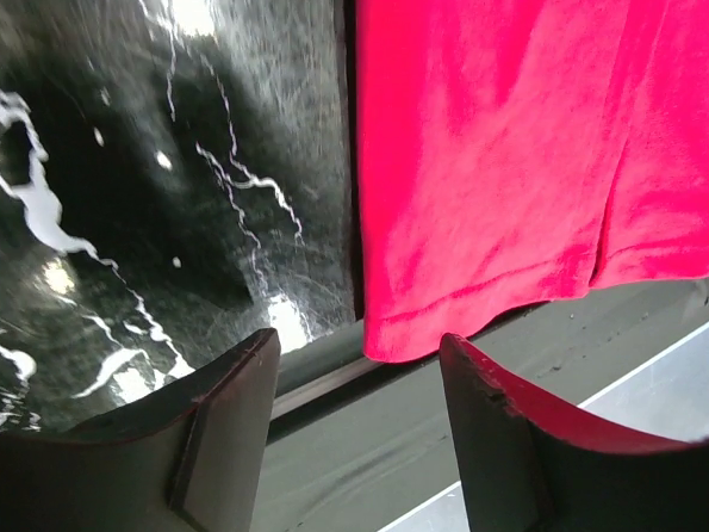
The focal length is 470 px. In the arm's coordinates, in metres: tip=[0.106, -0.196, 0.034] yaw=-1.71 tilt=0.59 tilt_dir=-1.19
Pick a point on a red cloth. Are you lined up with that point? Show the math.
Red cloth: at (552, 138)
Where the gripper would land: (322, 300)
Error right in the image: about 0.091 m
Error up in the image: about 0.048 m
Image right, in the arm's axes = (cos(yaw), sin(yaw)) = (cos(-1.71), sin(-1.71)) = (-0.139, -0.990)
Image up, in the arm's axes = (-sin(yaw), cos(yaw)) = (0.990, -0.139)
Move = error right * image right + error up * image up = 0.091 * (-0.139, -0.990) + 0.048 * (0.990, -0.139) = (0.035, -0.097) m
Goal = tip + move = (0.106, -0.196) + (0.035, -0.097) = (0.141, -0.293) m
Distance to move = sqrt(0.035^2 + (-0.097)^2) = 0.103 m
Lined up (within 0.02 m)? 0.103 >= 0.02, so no
